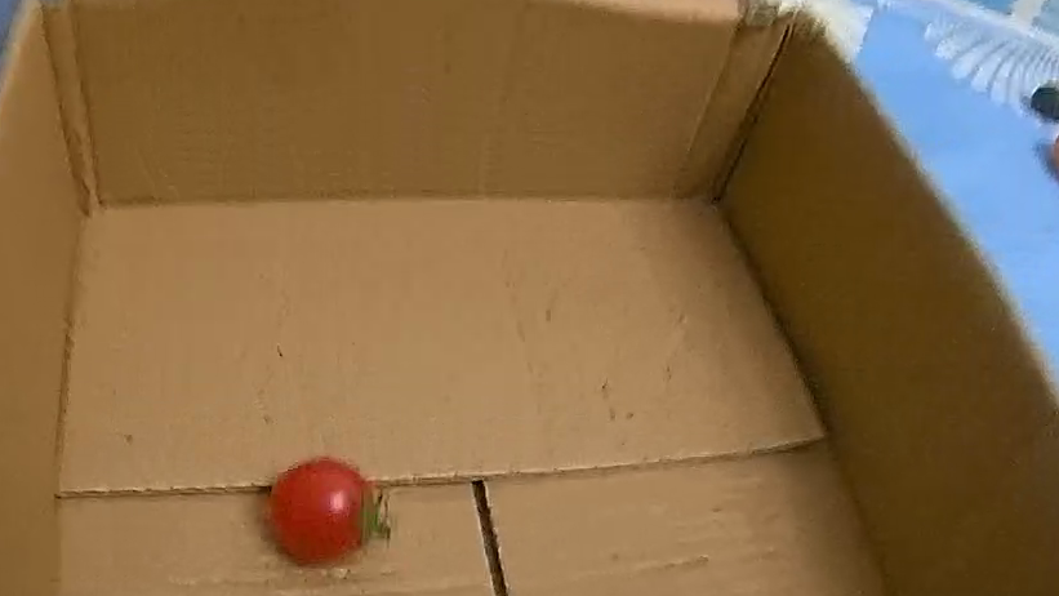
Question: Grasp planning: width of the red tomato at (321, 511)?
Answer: About 3.3cm

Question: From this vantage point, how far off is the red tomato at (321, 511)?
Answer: About 27.3cm

